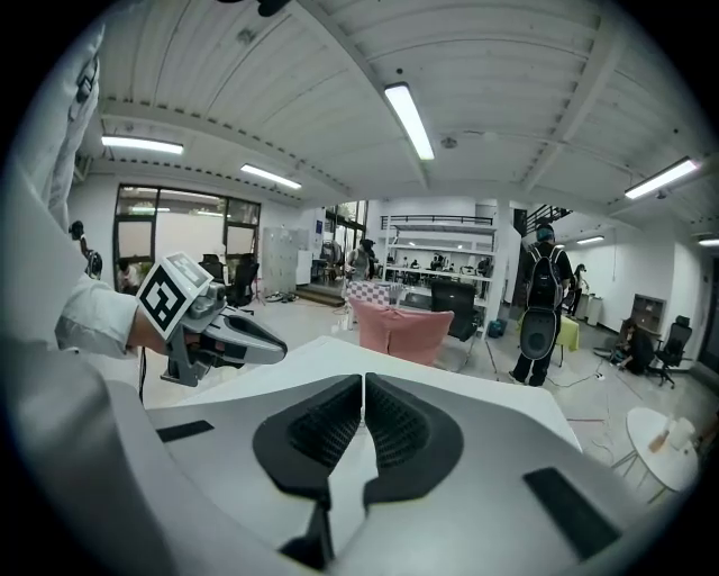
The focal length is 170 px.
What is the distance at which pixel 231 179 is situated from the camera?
308.5 centimetres

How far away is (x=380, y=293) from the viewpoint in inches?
93.54

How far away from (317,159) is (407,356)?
3.479 m

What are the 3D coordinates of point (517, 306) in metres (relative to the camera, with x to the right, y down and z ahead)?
(4.762, 0.487, 4.235)

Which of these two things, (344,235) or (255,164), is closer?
(255,164)

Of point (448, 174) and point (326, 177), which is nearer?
point (448, 174)

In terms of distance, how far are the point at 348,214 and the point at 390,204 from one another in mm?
1990

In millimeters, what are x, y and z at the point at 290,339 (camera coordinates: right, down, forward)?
(-1113, 728, 2392)

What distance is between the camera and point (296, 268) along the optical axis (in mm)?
4901

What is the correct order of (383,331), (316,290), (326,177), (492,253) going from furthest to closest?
(316,290)
(326,177)
(492,253)
(383,331)

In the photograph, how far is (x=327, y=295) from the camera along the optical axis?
4643 mm

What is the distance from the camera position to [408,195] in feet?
11.482

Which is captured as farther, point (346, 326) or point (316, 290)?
point (316, 290)

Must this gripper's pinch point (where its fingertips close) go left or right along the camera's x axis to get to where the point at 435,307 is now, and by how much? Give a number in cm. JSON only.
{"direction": "right", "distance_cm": 82.7}

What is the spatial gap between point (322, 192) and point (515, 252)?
18.364ft

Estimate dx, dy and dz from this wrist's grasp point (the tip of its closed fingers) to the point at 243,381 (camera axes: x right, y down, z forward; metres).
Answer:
(-0.307, 0.183, 0.249)

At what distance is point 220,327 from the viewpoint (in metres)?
0.163

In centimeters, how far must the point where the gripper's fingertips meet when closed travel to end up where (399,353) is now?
100.5

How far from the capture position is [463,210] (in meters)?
6.581

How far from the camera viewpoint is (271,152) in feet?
7.149

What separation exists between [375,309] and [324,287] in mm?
4629

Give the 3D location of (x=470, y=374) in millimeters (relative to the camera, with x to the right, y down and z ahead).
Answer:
(1224, 963, 1672)

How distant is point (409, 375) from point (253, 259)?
2.937 m

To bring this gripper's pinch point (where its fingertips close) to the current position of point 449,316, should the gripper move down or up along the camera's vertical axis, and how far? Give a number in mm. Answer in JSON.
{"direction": "down", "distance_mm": 86}

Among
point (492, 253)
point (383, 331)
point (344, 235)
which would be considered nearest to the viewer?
point (383, 331)

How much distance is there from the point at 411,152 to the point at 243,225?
4.382 metres

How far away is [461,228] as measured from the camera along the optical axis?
272.7cm
